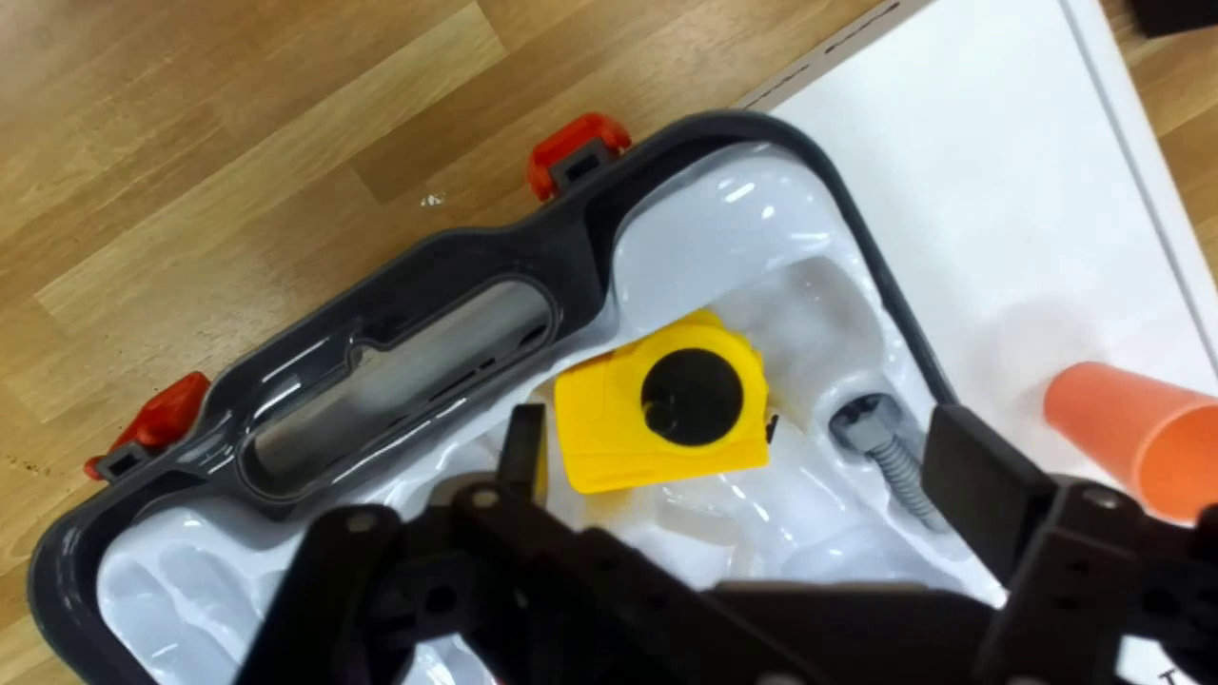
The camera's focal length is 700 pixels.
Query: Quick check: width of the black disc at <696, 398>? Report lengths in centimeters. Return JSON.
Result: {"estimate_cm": 3.0}
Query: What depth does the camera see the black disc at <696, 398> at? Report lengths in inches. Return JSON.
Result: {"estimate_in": 7.8}
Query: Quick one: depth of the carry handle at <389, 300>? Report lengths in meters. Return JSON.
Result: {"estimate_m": 0.187}
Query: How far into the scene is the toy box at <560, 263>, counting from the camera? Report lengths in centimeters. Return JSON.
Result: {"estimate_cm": 18.8}
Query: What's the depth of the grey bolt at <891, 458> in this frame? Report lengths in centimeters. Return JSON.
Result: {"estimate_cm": 20.9}
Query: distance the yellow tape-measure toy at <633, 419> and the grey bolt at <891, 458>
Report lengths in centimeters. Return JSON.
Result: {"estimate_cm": 7.9}
